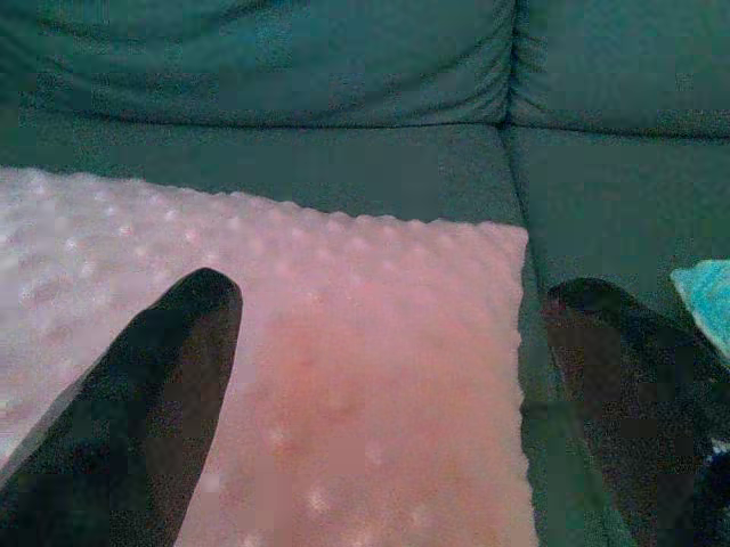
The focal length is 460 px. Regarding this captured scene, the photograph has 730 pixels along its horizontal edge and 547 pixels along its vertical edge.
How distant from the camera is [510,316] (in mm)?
185

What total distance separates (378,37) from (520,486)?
13.46 inches

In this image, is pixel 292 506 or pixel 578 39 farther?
pixel 578 39

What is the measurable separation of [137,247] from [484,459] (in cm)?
14.1

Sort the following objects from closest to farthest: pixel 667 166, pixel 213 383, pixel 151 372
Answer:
pixel 151 372, pixel 213 383, pixel 667 166

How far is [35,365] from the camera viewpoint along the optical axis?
13.3 centimetres

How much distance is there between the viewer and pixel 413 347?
15.6 cm

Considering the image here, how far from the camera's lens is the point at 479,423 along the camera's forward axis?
144 millimetres

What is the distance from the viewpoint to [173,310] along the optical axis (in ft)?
0.25

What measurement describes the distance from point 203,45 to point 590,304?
1.204ft

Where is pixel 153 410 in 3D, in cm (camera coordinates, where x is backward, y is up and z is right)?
(-6.1, -1.9, -2.9)

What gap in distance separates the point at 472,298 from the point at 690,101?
349 mm

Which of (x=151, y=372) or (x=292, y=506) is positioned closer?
(x=151, y=372)

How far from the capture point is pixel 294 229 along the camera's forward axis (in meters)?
0.19

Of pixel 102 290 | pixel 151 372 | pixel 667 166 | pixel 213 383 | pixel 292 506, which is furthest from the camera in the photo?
pixel 667 166

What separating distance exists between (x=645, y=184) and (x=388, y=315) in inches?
11.90

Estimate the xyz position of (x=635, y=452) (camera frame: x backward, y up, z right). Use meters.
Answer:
(-0.072, -0.029, 0.043)

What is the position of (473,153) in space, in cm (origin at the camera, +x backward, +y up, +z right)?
(-38.4, 9.8, 9.1)

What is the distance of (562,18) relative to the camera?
0.38 meters

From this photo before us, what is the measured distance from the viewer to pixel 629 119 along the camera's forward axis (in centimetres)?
40.5

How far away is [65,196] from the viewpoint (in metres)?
0.20

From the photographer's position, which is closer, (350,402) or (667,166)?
(350,402)

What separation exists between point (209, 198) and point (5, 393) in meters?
0.10
